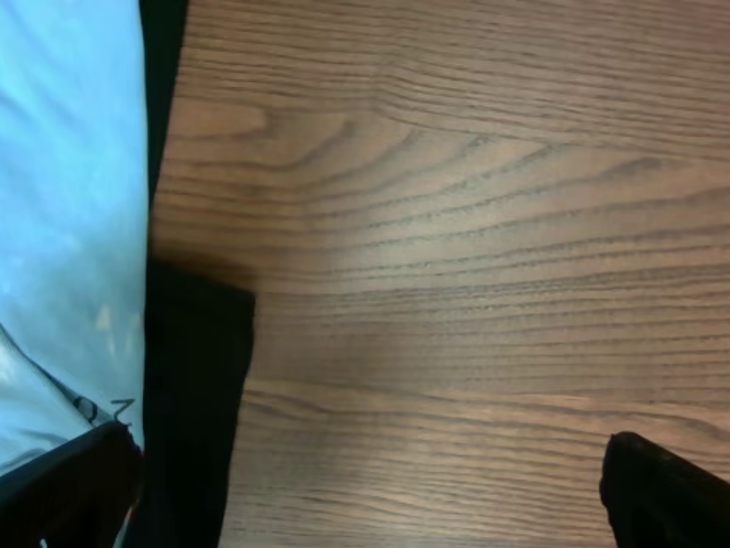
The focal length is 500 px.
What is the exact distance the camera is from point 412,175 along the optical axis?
228 mm

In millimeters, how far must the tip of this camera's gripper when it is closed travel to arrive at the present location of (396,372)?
138

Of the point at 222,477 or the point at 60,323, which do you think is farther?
the point at 222,477

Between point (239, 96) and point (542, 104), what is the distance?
0.139 meters

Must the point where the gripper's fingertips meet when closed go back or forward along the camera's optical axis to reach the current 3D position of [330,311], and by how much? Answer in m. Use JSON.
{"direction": "forward", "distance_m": 0.134}

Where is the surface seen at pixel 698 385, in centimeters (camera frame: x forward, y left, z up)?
(24.1, -16.6, -5.6)

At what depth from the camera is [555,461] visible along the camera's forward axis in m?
0.239

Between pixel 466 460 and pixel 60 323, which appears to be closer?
pixel 60 323

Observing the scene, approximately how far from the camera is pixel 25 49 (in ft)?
0.676

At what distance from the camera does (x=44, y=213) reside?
20.6 centimetres

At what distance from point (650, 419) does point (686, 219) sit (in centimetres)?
9.9

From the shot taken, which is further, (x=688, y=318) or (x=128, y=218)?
(x=688, y=318)

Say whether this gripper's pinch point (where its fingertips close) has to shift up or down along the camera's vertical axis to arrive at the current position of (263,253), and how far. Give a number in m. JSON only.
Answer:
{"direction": "up", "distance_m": 0.043}

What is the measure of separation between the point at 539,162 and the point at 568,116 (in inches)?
1.00

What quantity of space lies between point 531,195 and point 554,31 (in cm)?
7.7

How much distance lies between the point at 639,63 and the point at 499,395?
171 millimetres

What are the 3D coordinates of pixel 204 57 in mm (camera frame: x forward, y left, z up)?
(220, 71, 96)

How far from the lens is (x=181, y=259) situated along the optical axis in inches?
8.82

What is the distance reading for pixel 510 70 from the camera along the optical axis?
0.228 metres

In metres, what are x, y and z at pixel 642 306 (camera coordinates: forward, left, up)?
(0.237, -0.135, -0.016)

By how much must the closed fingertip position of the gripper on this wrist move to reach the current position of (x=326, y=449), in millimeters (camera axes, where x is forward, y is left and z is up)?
(137, 19, -49)

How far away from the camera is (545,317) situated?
0.235 meters

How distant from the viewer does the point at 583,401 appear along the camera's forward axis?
0.238 meters

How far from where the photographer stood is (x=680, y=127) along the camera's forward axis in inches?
9.19

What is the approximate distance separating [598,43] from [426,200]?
0.110 metres
